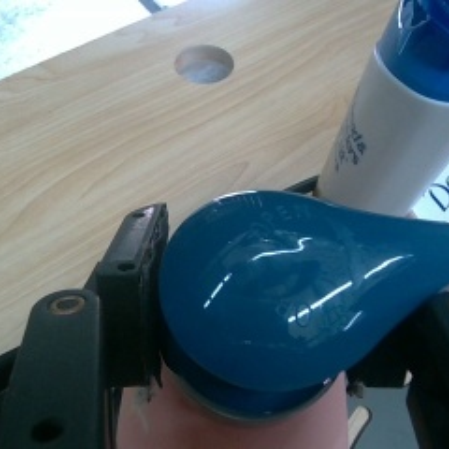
**Quick check: width of the glossy blue teardrop cap seen at (294, 275) in cm?**
4.5

**Please tell me the depth of the glossy blue teardrop cap seen at (294, 275) as seen from the camera. In cm, please.**
7.2

